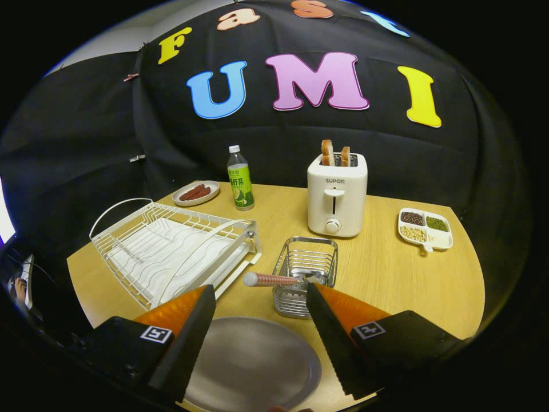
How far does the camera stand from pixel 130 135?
29.49 inches

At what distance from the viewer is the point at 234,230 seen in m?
0.432

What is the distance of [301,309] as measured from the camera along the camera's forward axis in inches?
8.14

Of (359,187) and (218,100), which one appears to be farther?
(218,100)

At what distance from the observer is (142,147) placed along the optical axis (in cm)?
82.6

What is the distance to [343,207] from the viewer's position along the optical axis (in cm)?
34.9

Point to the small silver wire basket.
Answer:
[301,270]

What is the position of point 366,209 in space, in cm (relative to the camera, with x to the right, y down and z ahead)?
(26.2, 0.8, 49.0)

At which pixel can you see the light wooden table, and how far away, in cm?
(394, 275), 26.6 cm

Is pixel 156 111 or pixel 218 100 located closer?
pixel 218 100

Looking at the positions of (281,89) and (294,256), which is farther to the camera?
(281,89)

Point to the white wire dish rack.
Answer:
(170, 252)

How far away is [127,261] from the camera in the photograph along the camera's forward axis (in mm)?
338

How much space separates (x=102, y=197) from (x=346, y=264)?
3.578ft

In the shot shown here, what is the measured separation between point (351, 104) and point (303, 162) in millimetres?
317

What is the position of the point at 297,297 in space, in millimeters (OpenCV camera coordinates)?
(29, 126, 200)

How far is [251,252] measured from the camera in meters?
0.368

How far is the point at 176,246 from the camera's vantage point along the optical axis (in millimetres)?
391

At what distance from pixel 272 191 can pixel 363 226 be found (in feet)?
1.138

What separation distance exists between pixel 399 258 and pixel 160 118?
116.3cm
